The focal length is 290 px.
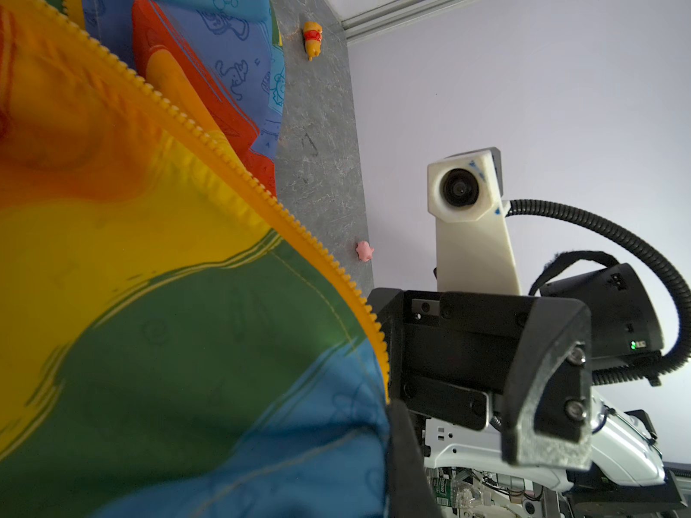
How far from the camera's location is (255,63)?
282 millimetres

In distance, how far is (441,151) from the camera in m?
0.671

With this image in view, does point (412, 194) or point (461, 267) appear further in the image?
point (412, 194)

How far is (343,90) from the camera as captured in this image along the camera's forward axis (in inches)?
25.15

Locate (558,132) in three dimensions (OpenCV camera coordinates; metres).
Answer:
(0.458, -0.254, 0.576)

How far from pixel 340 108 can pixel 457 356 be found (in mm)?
592

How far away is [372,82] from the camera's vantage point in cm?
70.8

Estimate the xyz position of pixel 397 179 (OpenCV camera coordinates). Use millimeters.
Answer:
(134, -185, 712)

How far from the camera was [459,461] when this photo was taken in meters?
0.405

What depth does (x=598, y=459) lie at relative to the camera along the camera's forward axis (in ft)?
0.962

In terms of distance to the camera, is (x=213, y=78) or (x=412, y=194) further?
(x=412, y=194)

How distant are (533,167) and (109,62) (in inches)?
28.34

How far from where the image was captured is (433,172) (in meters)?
0.140

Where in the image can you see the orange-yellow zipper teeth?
(221, 158)

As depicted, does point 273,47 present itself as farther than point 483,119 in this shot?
No

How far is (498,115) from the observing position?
0.617 meters

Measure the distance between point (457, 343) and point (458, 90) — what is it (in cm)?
67.3

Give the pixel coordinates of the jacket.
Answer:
(136, 269)

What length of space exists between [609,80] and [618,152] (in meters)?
0.135
